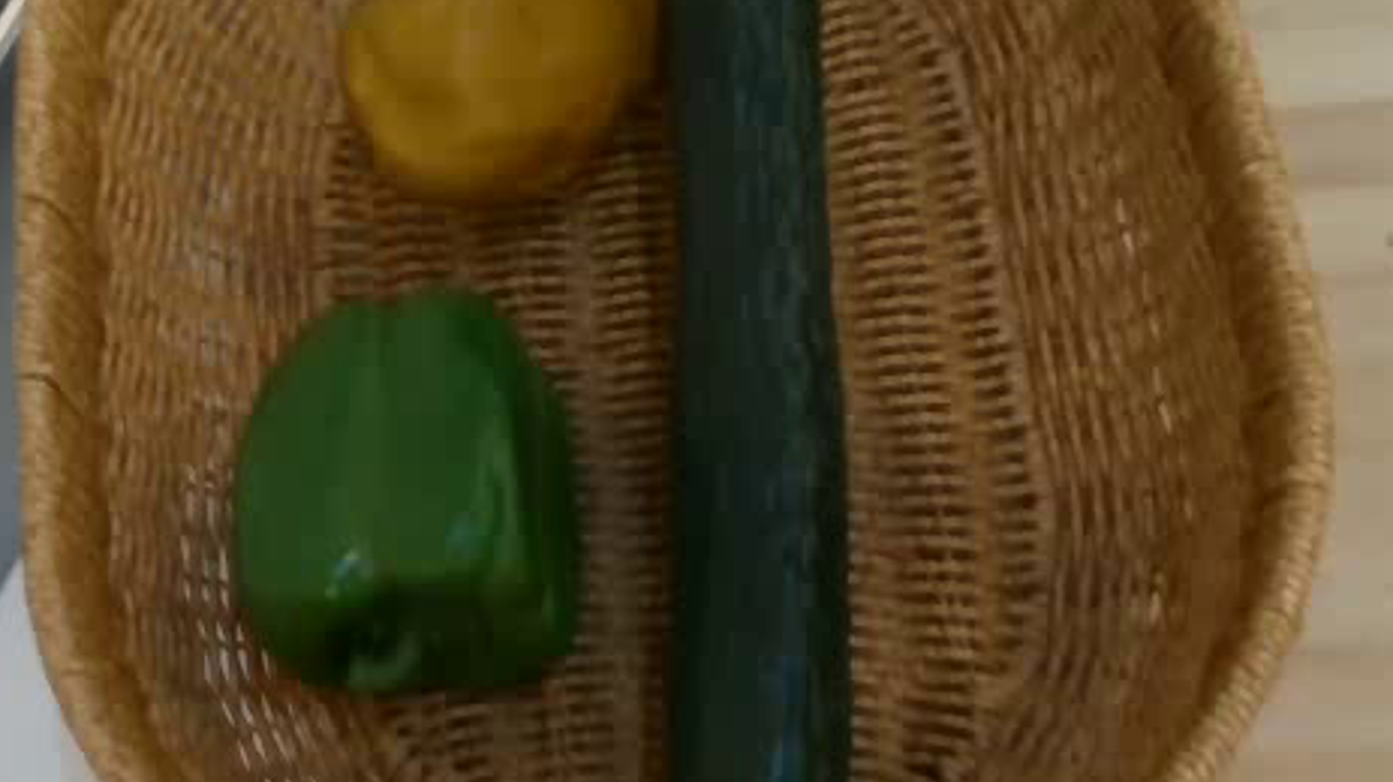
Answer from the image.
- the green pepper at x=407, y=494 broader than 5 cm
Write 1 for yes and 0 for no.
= 1
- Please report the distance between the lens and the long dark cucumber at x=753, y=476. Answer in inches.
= 15.2
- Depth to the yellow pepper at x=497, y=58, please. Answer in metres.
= 0.412
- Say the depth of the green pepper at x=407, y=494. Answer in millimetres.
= 378
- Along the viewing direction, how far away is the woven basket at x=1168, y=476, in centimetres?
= 40.7
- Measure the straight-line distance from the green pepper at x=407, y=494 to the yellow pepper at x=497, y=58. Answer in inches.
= 4.3
